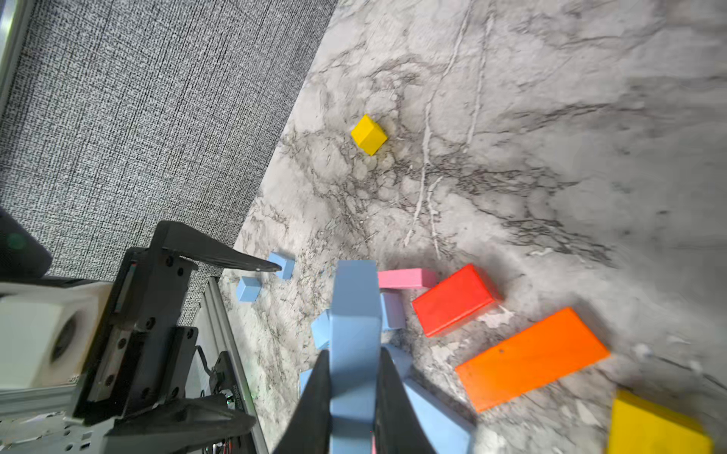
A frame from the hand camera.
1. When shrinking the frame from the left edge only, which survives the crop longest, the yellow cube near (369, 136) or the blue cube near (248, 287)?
the yellow cube
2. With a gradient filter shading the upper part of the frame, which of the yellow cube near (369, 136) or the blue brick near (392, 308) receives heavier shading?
the yellow cube
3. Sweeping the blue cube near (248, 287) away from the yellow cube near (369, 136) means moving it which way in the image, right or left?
left
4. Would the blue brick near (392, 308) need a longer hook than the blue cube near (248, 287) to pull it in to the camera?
no
